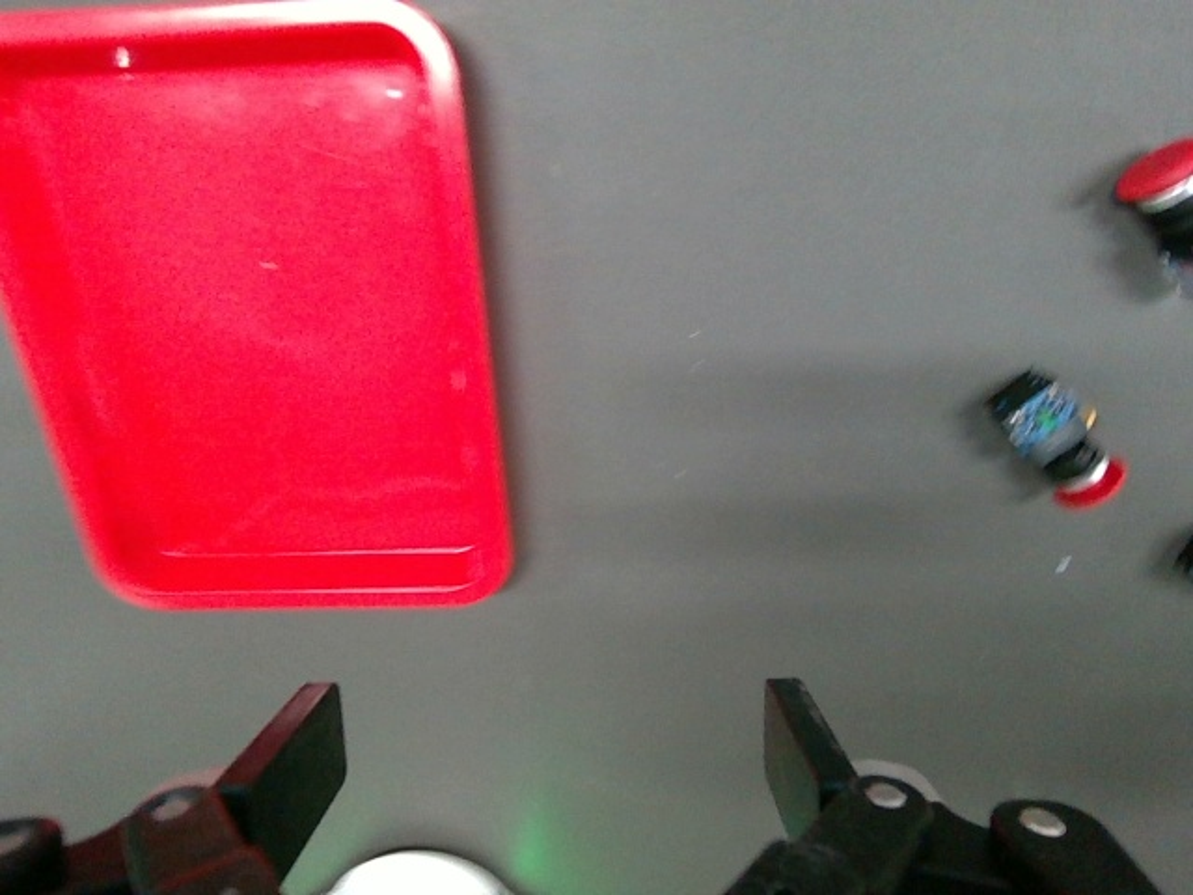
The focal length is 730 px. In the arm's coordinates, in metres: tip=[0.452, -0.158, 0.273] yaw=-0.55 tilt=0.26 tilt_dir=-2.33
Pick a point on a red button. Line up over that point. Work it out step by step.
Red button: at (1061, 435)
Where the gripper would land: (609, 401)
Error right in the picture ≈ 0.254 m
Error up in the picture ≈ -0.015 m
Picture right, in the arm's axes = (cos(yaw), sin(yaw)) = (cos(-0.55), sin(-0.55)) = (0.853, -0.523)
Picture up, in the arm's axes = (-sin(yaw), cos(yaw)) = (0.523, 0.853)
Move = error right * picture right + error up * picture up = 0.254 * (0.853, -0.523) + (-0.015) * (0.523, 0.853) = (0.209, -0.146) m
Target = tip + move = (0.452, -0.158) + (0.209, -0.146) = (0.661, -0.304) m
Distance to move = sqrt(0.209^2 + (-0.146)^2) = 0.255 m
Lined up before moving (within 0.02 m)? 0.255 >= 0.02, so no
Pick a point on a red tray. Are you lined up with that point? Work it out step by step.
Red tray: at (263, 317)
Where the gripper would land: (609, 401)
Error right in the picture ≈ -0.200 m
Error up in the picture ≈ 0.053 m
Picture right, in the arm's axes = (cos(yaw), sin(yaw)) = (cos(-0.55), sin(-0.55)) = (0.853, -0.523)
Picture up, in the arm's axes = (-sin(yaw), cos(yaw)) = (0.523, 0.853)
Move = error right * picture right + error up * picture up = -0.200 * (0.853, -0.523) + 0.053 * (0.523, 0.853) = (-0.143, 0.150) m
Target = tip + move = (0.452, -0.158) + (-0.143, 0.150) = (0.309, -0.008) m
Distance to move = sqrt((-0.143)^2 + 0.150^2) = 0.207 m
Lined up (within 0.02 m)? 0.207 >= 0.02, so no
